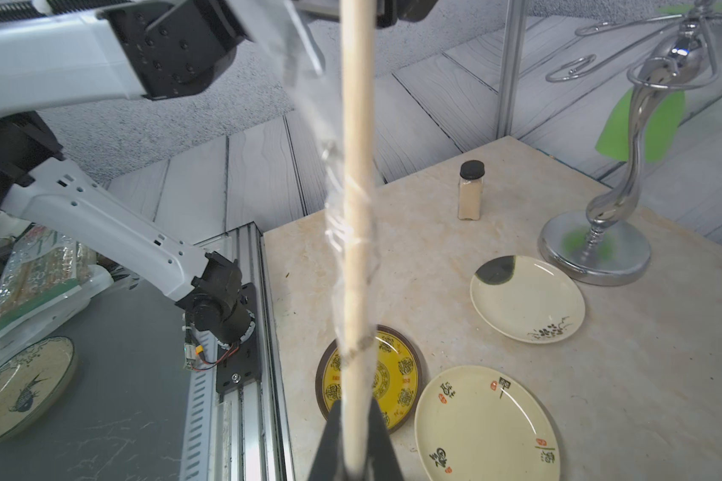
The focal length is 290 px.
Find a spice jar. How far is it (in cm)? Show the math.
Location: (471, 192)
Endpoints: (470, 220), (472, 159)
Apparent size = √((472 − 470)² + (220 − 159)²) = 61 px
Real size ≈ 11.2 cm
Depth = focal length × real size / apparent size = 290 × 11.2 / 61 = 53.2 cm
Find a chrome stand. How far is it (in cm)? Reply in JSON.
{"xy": [594, 253], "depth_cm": 44.7}
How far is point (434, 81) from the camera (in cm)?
67.0
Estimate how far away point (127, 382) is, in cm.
47.8
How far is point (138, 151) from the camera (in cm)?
56.2
